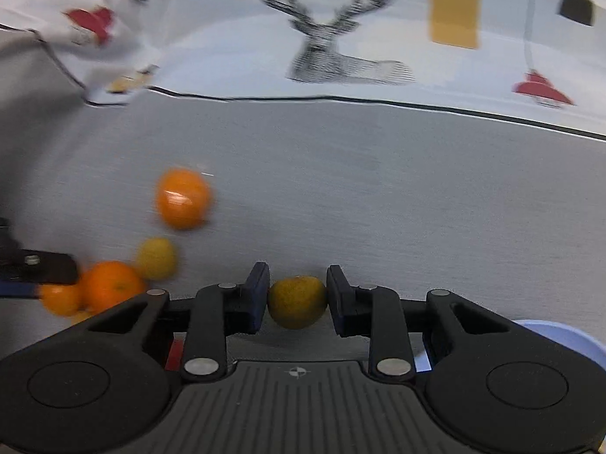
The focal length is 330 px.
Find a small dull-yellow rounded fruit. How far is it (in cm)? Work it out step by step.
Pixel: (297, 302)
Opposite edges: (297, 276), (297, 329)
Span in the image = 329 − 276 = 53 px
Physical span ≈ 2.1 cm
Distance from the camera = focal length × physical span / span in the image = 330 × 2.1 / 53 = 13.1 cm
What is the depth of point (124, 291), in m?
0.159
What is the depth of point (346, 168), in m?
0.231
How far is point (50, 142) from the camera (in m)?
0.282
